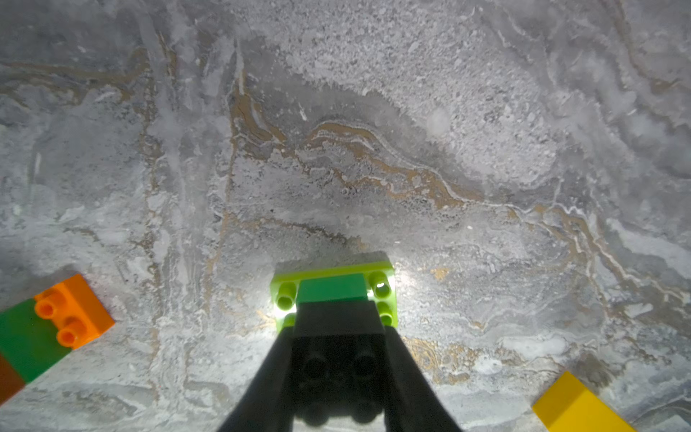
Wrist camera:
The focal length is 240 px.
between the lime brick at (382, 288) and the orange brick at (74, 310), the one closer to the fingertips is the lime brick.
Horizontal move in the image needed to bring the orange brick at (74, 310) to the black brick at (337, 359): right.
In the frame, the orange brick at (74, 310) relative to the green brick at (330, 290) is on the left.
